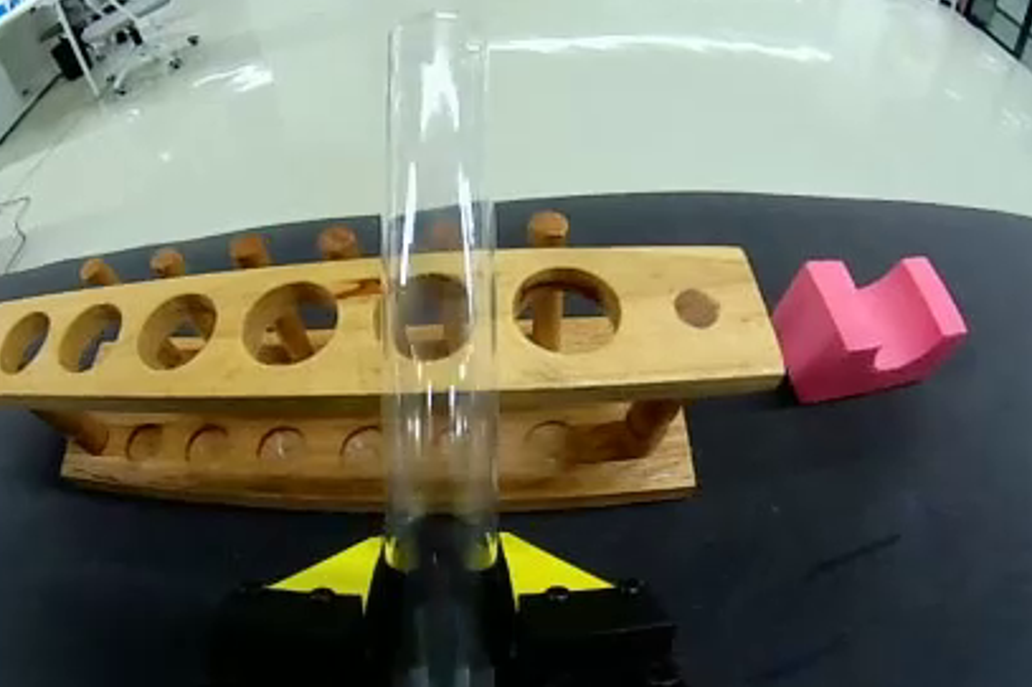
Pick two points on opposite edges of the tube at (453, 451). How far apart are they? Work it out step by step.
Physical size ≈ 2.1 cm
Edges: (385, 453), (494, 451)
Size in pixels = √((494 - 385)² + (453 - 451)²) = 109 px
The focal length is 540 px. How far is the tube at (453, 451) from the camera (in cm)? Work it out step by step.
Distance = focal length · physical size / size in pixels = 540 · 2.1 / 109 = 10.4 cm
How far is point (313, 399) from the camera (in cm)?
10.4
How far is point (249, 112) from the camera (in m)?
1.857
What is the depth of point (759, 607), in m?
0.140
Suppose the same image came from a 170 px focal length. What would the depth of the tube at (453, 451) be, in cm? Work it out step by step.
Distance = focal length · physical size / size in pixels = 170 · 2.1 / 109 = 3.3 cm
